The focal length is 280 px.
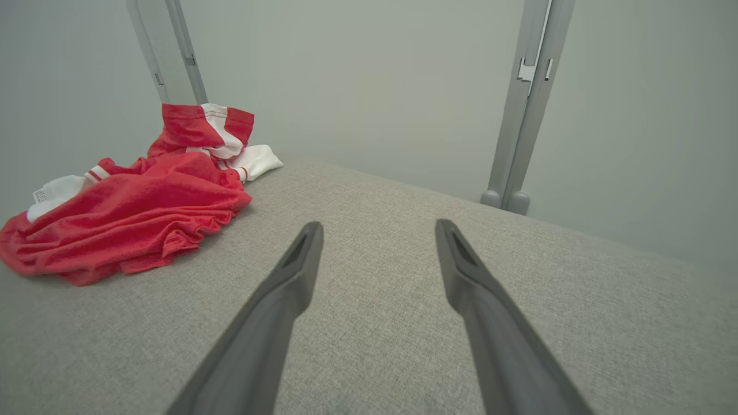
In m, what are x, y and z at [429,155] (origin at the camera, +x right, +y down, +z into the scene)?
(0.136, -0.111, 0.641)

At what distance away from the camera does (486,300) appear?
7.3 cm

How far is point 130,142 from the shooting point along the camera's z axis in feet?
2.687

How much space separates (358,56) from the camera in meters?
0.616

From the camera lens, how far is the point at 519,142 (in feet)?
1.800

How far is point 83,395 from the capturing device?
166mm

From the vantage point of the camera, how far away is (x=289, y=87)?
74.9cm

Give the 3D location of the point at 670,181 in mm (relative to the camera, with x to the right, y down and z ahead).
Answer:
(499, -37, 449)

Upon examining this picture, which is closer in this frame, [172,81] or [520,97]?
[520,97]

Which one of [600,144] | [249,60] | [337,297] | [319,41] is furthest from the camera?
[249,60]

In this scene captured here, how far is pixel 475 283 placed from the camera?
0.077 m

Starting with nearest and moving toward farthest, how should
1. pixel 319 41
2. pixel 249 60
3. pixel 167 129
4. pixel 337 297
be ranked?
pixel 337 297 < pixel 167 129 < pixel 319 41 < pixel 249 60

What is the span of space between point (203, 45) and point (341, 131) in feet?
1.701

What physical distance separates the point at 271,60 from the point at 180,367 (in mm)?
750

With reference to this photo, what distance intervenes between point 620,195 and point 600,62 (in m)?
0.234

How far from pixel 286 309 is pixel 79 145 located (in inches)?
39.91

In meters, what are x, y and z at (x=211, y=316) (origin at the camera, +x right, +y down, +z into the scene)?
(-0.115, 0.083, 0.206)

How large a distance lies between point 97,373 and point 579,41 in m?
0.679

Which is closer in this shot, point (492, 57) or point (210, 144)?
point (210, 144)

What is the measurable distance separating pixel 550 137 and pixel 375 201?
39.2cm

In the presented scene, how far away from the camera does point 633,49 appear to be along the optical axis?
15.91 inches

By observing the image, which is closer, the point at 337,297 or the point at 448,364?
the point at 448,364

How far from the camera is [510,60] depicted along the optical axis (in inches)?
19.11
